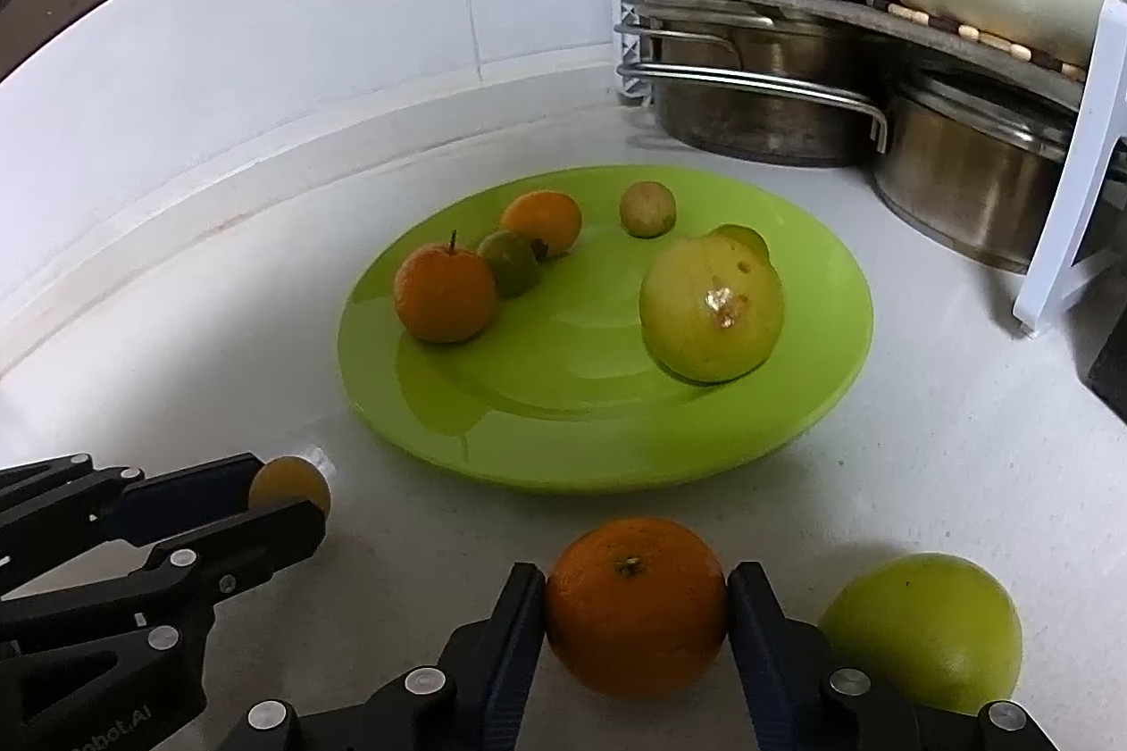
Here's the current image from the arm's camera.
Determine whether the green fruit @ column 709, row 299 is wider than 30 mm. -> yep
How far does the camera sit from the large orange @ column 546, row 215? In millimetres, please. A rough figure will do. -> 230
